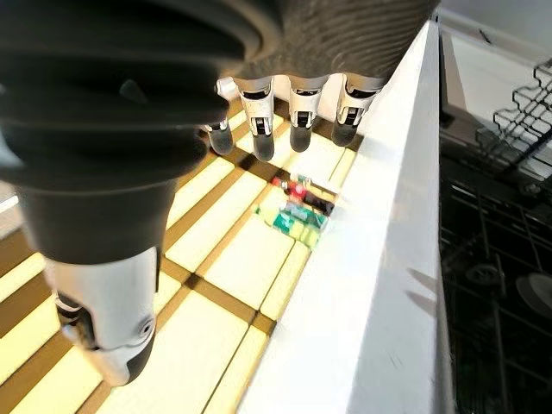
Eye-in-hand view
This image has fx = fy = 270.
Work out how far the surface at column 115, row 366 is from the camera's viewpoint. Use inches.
3.4
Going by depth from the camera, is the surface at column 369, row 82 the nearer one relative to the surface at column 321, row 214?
Yep
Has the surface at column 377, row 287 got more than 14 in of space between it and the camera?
Nope
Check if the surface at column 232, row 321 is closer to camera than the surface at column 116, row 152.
Nope
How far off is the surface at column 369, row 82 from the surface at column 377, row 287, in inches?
4.6
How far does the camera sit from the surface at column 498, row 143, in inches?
19.5
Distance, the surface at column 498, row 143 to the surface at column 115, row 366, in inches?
25.8
